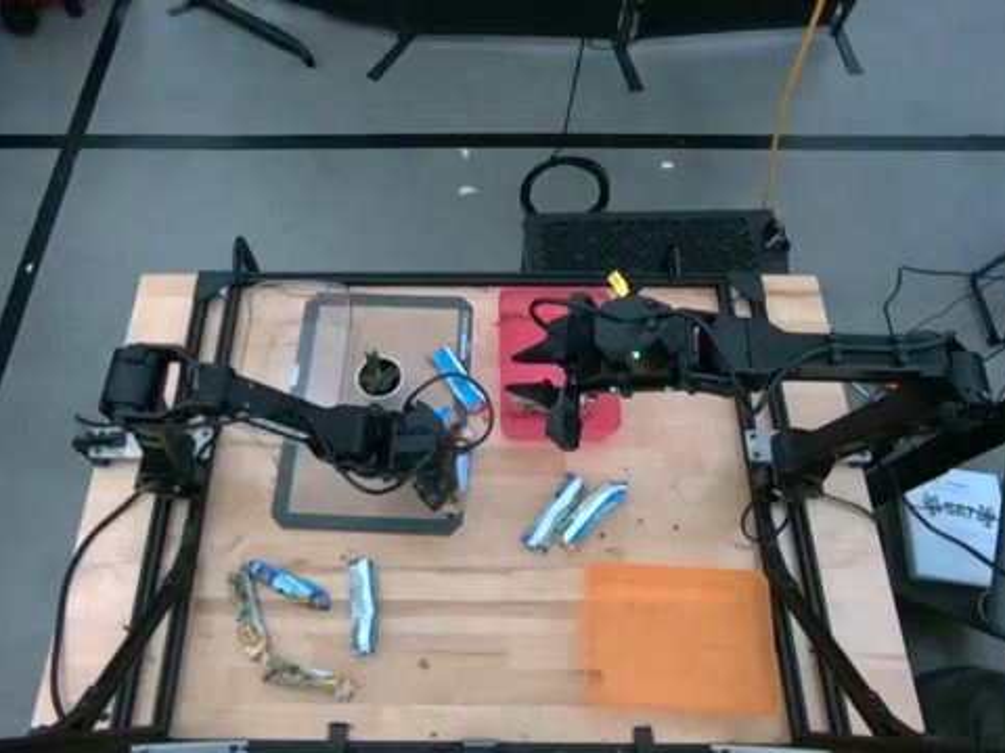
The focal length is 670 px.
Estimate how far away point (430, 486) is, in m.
0.955
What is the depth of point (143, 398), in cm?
68.3
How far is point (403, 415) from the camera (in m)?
0.955
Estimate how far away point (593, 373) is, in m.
0.707
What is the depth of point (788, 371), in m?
0.656
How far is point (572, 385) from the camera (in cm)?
74.3
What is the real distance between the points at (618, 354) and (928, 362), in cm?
28.8
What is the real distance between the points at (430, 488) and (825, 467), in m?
0.534
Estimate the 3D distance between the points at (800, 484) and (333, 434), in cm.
62.5
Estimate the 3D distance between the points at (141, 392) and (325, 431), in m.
0.202
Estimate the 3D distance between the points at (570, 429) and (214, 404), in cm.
37.2
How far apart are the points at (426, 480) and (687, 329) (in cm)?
45.4
